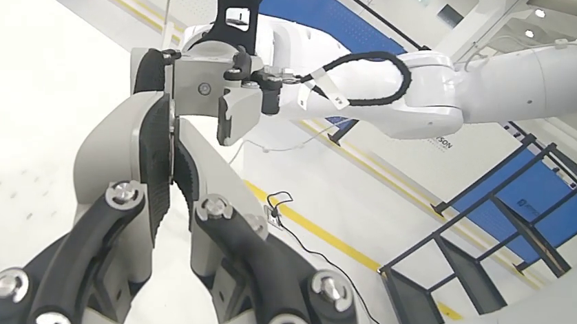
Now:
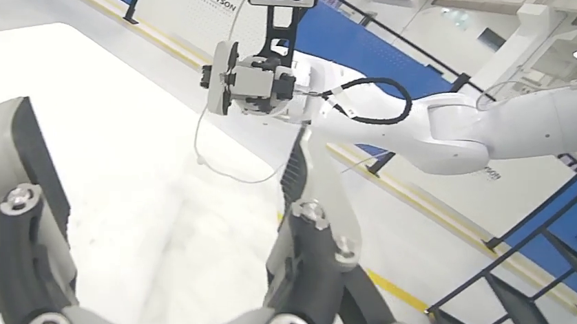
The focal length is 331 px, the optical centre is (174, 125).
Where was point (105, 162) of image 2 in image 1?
[53, 123]
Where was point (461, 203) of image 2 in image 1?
[413, 171]
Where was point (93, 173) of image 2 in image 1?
[37, 135]
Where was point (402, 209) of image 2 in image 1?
[359, 177]
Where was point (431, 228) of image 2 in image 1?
[385, 194]
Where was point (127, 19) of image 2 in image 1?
out of view
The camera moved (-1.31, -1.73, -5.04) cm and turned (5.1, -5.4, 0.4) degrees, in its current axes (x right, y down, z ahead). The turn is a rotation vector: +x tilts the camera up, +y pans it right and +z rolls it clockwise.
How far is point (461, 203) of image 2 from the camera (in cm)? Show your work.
In image 1: (413, 171)
Lens distortion: too large to triangulate
Depth by eye ≈ 345.2 cm
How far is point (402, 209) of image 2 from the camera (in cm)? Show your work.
In image 1: (359, 177)
Lens distortion: too large to triangulate
Depth by eye ≈ 308.6 cm
